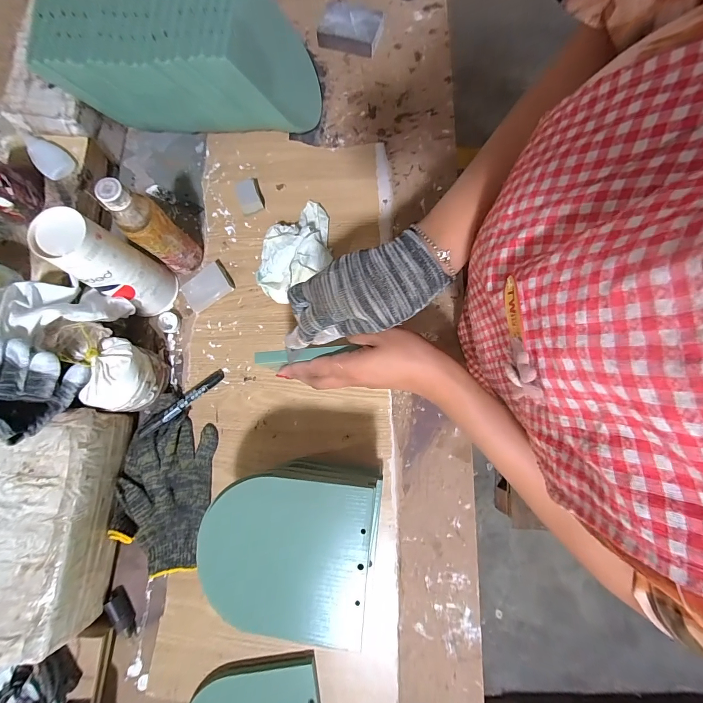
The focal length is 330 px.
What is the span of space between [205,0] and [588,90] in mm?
512

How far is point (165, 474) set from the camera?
45.8cm

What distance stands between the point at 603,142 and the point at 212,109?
524mm

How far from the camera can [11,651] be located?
13.62 inches

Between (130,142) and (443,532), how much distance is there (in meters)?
0.790

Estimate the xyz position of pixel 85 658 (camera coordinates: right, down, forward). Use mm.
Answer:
(-321, 372, 404)

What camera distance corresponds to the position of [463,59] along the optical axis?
5.721ft

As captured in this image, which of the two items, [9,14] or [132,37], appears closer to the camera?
[132,37]

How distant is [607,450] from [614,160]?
0.437 feet

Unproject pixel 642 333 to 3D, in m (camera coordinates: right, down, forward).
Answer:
(0.097, -0.006, 0.111)

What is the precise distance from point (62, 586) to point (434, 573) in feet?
1.412

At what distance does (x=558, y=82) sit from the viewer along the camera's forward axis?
0.849 ft

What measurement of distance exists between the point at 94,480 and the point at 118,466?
0.133 ft

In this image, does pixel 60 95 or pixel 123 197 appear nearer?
pixel 123 197

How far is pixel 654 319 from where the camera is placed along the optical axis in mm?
107

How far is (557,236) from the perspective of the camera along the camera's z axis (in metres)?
0.172

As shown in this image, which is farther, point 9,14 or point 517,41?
point 517,41

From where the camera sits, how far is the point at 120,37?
42.9 cm

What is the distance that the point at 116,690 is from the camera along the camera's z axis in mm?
429

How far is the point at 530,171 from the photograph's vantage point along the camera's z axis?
19.8 cm

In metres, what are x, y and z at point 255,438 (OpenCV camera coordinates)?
(-0.136, 0.124, 0.474)

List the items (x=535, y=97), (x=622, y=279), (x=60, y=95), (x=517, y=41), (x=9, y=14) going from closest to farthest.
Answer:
(x=622, y=279), (x=535, y=97), (x=60, y=95), (x=9, y=14), (x=517, y=41)

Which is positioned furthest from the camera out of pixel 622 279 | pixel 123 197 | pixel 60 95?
pixel 60 95
